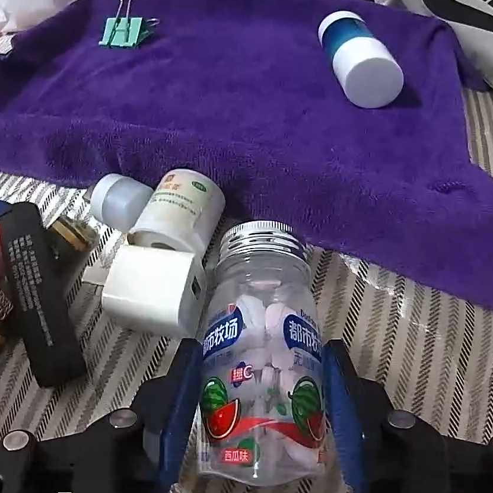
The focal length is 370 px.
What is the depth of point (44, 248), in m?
0.13
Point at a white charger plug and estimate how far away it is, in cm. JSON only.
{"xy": [155, 295], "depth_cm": 11.1}
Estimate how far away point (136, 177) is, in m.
0.15
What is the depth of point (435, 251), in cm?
12.3
